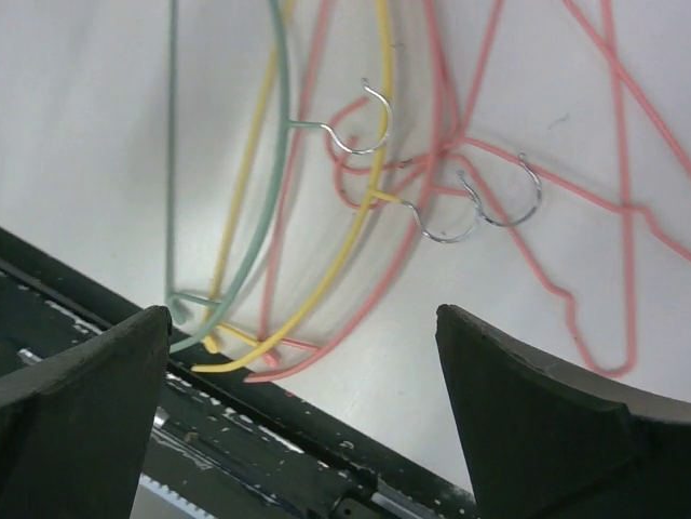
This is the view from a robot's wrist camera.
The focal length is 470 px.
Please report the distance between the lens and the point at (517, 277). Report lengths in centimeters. About 38.9 cm
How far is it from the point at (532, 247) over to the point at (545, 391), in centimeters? About 32.2 cm
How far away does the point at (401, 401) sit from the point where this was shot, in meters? About 0.416 m
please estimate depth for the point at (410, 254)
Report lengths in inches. About 15.6 in
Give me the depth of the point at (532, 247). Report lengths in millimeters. About 385 mm
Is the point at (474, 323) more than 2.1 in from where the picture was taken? Yes
